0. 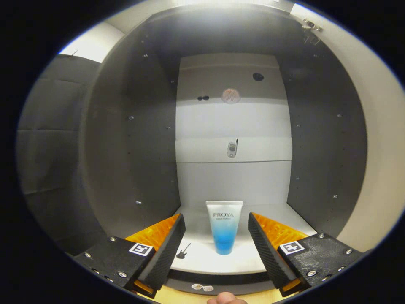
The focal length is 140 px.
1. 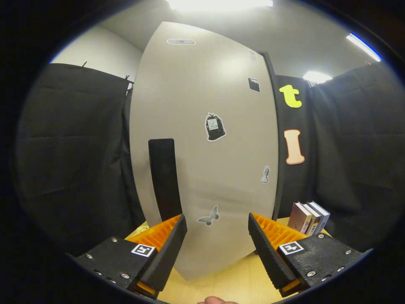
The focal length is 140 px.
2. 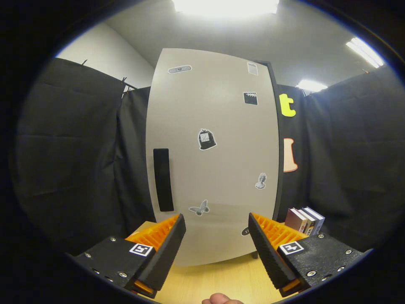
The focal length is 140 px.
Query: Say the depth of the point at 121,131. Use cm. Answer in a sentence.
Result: The camera is separated from the point at 121,131 by 97.4 centimetres.
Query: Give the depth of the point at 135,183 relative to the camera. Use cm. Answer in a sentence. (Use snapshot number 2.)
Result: Measured from the camera, the point at 135,183 is 93.3 centimetres away.
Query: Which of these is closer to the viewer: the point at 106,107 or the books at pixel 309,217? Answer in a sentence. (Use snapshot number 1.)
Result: Measured from the camera, the closer of the point at 106,107 and the books at pixel 309,217 is the books at pixel 309,217.
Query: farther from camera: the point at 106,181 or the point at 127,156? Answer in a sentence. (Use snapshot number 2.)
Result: Of the pair the point at 106,181 and the point at 127,156, the one farther out is the point at 127,156.
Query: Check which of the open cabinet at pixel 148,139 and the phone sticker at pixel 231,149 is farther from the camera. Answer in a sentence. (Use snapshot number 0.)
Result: Seen from the camera, of the open cabinet at pixel 148,139 and the phone sticker at pixel 231,149 the further one is the phone sticker.
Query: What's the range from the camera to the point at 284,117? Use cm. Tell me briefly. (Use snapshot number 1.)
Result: The point at 284,117 sits 90.6 centimetres from the camera.
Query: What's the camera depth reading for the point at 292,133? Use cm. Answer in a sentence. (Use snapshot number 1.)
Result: The point at 292,133 lies at roughly 87.9 centimetres from the camera.
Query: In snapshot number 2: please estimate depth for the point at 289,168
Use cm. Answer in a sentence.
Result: The camera's distance to the point at 289,168 comes out to 90.2 centimetres.
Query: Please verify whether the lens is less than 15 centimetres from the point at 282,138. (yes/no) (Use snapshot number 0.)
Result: no
